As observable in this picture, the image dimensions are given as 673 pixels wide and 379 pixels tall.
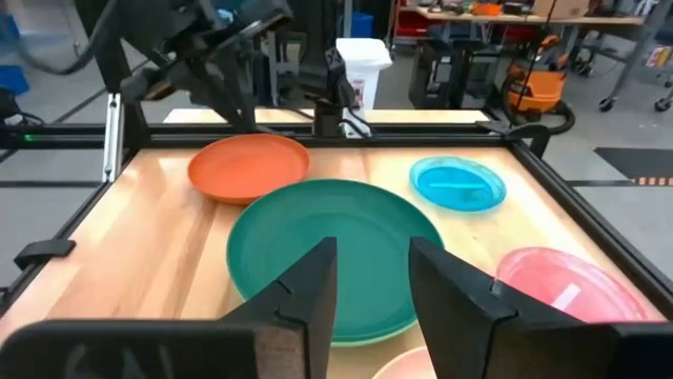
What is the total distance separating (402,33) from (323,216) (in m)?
4.078

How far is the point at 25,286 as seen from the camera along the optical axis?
0.375 metres

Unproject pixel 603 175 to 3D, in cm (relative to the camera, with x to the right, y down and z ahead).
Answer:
(174.6, -11.6, 221.8)

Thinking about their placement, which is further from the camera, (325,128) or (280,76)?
(280,76)

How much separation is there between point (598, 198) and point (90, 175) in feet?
9.979

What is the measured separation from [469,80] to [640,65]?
5.287ft

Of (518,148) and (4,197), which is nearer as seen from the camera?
(518,148)

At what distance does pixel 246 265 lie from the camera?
14.38 inches

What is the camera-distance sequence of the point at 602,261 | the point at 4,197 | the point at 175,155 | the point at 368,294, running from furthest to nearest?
1. the point at 4,197
2. the point at 175,155
3. the point at 602,261
4. the point at 368,294

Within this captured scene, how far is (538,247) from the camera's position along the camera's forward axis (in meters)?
0.443

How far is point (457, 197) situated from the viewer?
53.0 centimetres

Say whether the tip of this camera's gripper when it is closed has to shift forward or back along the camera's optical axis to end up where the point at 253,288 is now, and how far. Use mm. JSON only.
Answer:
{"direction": "forward", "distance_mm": 235}

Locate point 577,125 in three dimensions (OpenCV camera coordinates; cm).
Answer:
(200.5, -55.9, 281.7)

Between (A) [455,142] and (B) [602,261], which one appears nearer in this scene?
(B) [602,261]

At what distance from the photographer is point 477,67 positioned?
2699mm

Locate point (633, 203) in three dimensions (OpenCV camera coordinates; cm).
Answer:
(175.8, 6.4, 200.2)

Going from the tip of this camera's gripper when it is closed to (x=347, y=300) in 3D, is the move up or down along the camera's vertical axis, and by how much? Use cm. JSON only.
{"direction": "down", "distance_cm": 9.5}

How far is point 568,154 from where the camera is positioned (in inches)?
95.95

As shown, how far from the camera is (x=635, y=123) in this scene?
2.885 m

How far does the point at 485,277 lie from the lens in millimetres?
76

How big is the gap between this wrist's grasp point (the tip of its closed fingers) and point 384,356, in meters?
0.259

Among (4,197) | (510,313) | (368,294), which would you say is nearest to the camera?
(510,313)

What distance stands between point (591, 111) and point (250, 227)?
370.7 cm

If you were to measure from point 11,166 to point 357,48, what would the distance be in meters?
2.279

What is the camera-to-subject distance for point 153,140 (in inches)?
24.52

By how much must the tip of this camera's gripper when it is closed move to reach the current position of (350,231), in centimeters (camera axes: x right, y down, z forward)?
(0.6, 3.1, 33.6)

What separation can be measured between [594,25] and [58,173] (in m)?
4.076
